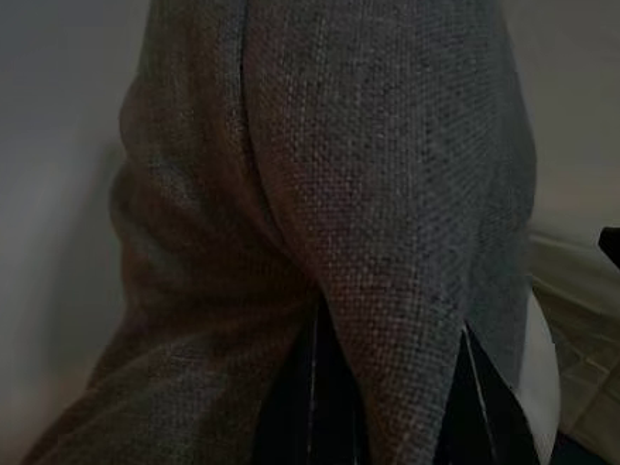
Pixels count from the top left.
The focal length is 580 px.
**how far apart the spot at <221, 358> and the pillow at <358, 202>
In cm, please. Reply in plain English.**
The spot at <221, 358> and the pillow at <358, 202> are 5 cm apart.

**I'm trying to tell which is farther from the camera, the spot at <321, 409> or the spot at <249, 82>. Reply in plain English.**
Depth comparison of the spot at <321, 409> and the spot at <249, 82>: the farther is the spot at <249, 82>.

**In this picture, how far from the camera is the pillow at <358, 202>? In cm, please. Reply in plain English.**
The range from the camera to the pillow at <358, 202> is 8 cm.

**Give me the range from the camera to the spot at <311, 403>. In cm, please. Reply in plain English.**
Judging by eye, the spot at <311, 403> is 7 cm from the camera.

**Compared with the spot at <221, 358>, is the spot at <509, 464> closer to the camera?**
Yes

